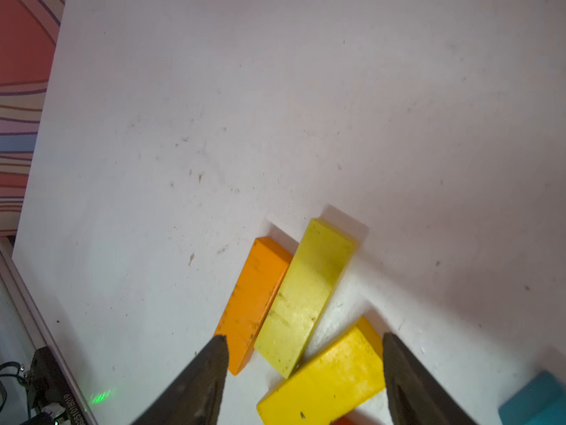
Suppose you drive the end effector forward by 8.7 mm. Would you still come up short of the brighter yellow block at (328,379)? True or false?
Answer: true
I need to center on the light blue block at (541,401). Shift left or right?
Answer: right
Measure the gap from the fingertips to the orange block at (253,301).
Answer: 74 mm
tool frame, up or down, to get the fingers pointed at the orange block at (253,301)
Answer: down
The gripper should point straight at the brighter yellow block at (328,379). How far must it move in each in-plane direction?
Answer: right 10 mm, down 52 mm
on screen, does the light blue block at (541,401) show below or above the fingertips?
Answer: below
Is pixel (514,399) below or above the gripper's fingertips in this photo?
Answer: below
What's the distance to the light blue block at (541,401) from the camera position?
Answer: 97 mm
